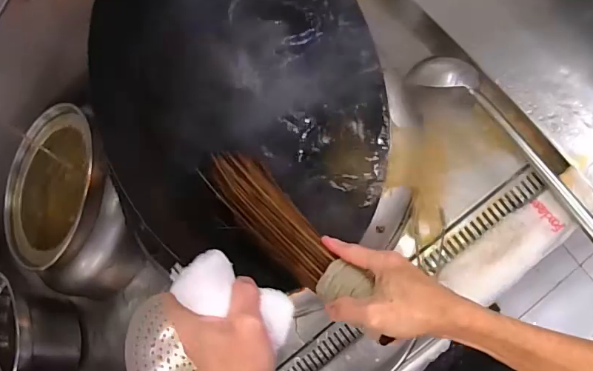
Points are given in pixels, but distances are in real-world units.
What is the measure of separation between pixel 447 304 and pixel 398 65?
0.486m

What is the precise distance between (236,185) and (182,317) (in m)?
0.186

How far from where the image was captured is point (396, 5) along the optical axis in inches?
30.36

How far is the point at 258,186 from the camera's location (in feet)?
1.671

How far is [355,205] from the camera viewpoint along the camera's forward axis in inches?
24.37

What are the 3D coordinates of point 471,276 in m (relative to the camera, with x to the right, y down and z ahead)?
(0.244, 0.128, 0.596)

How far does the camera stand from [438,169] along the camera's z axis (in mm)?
713

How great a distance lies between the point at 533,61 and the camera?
2.180ft

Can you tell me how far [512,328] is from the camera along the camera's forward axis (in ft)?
1.037

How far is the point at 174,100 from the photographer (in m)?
0.525

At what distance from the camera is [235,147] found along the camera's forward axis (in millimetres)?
549

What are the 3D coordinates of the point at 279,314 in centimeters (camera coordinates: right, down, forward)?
(-1.7, 10.4, 36.9)

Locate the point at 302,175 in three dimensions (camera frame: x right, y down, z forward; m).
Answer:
(0.008, -0.014, 0.614)

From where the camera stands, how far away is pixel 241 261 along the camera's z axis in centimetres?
49.6
